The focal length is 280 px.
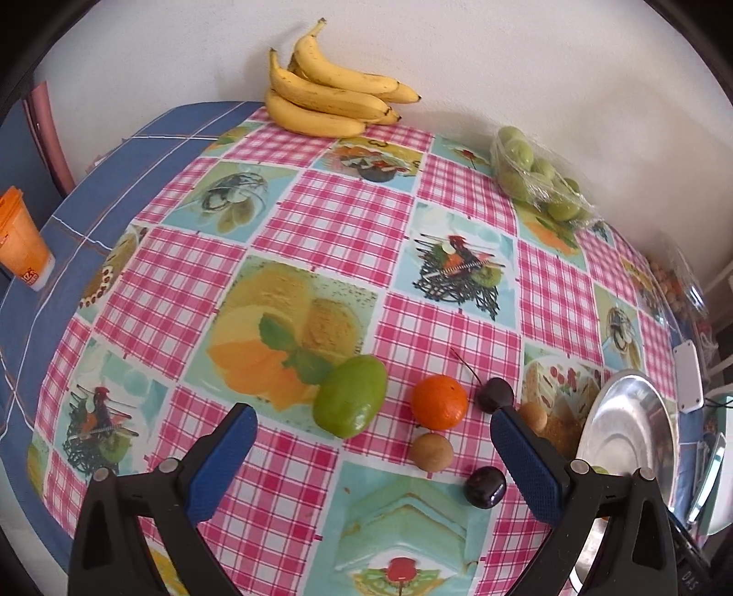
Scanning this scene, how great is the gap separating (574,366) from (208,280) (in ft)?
1.112

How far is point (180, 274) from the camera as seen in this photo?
199 mm

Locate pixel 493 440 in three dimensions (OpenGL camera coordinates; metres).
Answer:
(0.050, -0.049, -0.102)

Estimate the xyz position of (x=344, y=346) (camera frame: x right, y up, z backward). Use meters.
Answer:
(-0.019, -0.016, -0.196)

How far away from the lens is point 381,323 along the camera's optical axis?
20.8 centimetres

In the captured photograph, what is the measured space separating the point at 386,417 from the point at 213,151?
37.9 centimetres

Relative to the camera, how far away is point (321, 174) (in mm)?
273

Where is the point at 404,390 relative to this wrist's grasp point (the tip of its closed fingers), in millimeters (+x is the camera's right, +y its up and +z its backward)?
(23, -11, -59)

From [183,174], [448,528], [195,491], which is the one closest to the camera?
[195,491]

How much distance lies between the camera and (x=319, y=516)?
14.2 cm

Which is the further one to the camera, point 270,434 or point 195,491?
point 270,434

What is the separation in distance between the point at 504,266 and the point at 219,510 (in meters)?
0.317

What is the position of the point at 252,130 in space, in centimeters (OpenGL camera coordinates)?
(-17.5, 28.2, -31.4)

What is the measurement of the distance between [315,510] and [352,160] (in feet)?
1.124

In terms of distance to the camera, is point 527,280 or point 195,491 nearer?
point 195,491

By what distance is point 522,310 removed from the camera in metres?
0.237

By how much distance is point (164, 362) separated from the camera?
16.6 cm

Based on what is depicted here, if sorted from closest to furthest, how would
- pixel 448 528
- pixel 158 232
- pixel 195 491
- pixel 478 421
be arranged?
pixel 195 491 < pixel 448 528 < pixel 478 421 < pixel 158 232

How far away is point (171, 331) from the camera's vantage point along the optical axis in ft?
0.581

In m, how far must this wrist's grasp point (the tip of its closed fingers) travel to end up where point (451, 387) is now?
0.059

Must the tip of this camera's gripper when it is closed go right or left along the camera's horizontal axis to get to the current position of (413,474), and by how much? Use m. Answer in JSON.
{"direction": "right", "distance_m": 0.027}

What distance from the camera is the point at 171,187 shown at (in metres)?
0.245

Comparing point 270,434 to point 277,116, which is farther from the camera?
point 277,116

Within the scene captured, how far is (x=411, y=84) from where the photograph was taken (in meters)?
0.310

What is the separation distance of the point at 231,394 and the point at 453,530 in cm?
17.7

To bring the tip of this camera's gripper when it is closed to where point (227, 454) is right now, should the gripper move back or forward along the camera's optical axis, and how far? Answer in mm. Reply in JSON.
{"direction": "back", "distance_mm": 52}

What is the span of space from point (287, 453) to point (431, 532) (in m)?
0.109
